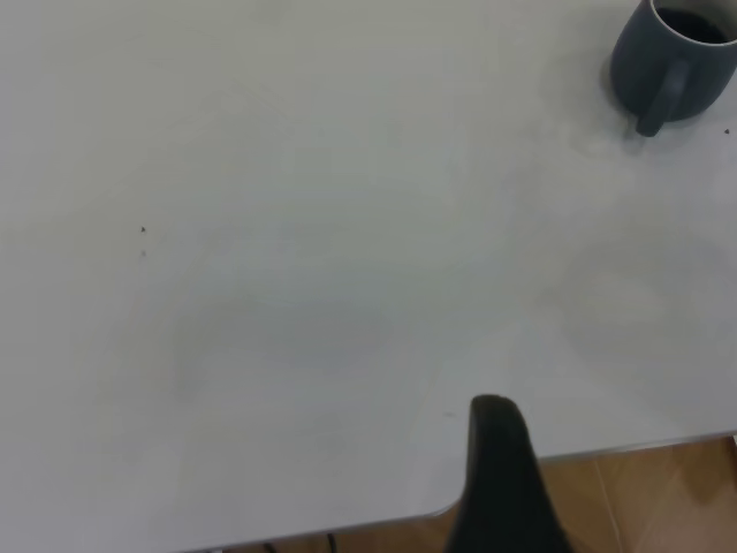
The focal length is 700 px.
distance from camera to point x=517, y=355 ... 49.6 centimeters
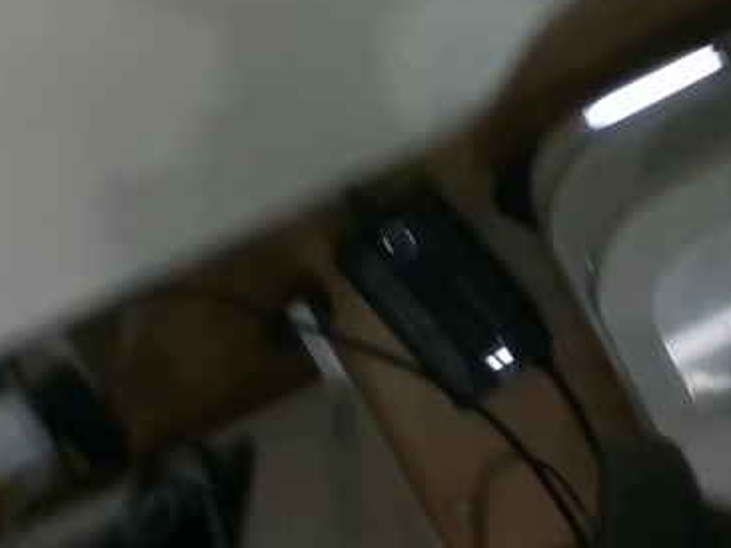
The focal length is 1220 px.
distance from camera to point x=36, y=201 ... 42.4 centimeters
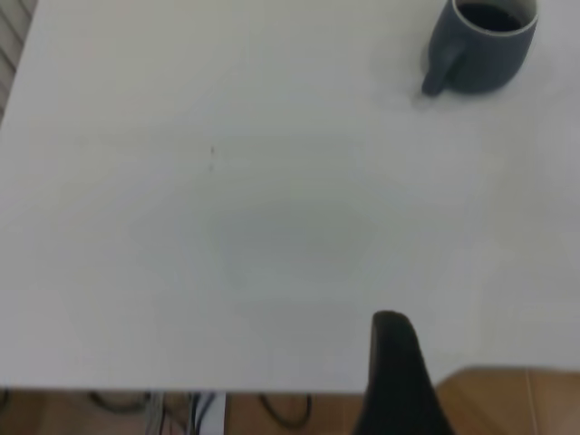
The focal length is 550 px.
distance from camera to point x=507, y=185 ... 52.6 centimeters
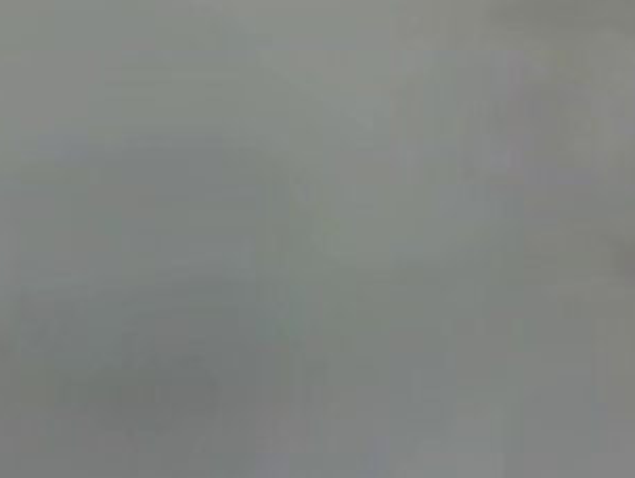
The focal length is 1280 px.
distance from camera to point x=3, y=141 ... 54.9 centimeters
